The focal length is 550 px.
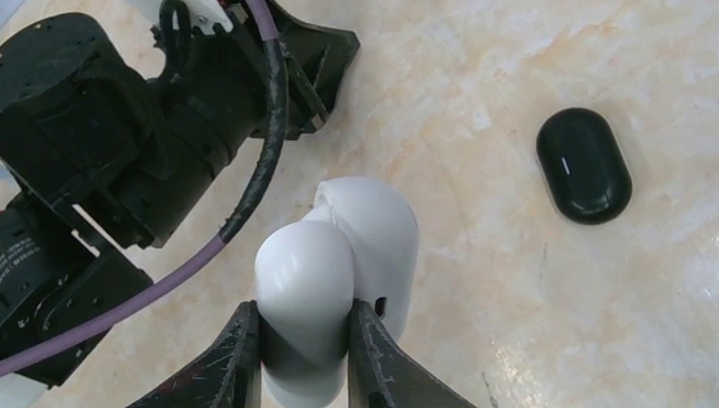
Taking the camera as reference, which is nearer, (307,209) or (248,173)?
(307,209)

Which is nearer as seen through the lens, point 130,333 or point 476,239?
point 476,239

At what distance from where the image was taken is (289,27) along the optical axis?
0.330 meters

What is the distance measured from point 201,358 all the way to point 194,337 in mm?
361

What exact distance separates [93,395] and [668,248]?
1.546 feet

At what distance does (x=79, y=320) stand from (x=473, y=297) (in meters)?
0.223

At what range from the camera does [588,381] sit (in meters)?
0.305

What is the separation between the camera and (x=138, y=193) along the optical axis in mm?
275

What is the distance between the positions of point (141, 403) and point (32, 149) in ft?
0.620

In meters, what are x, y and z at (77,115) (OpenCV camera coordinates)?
(-0.122, -0.038, 0.232)

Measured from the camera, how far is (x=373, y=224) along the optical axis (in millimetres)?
138

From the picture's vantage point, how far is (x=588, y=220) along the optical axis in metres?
0.306

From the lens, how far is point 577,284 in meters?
0.318

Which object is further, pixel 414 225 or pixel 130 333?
pixel 130 333

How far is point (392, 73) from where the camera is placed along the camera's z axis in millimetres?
398

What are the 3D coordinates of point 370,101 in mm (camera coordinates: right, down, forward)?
(7, -73, 402)

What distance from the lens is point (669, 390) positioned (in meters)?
0.288

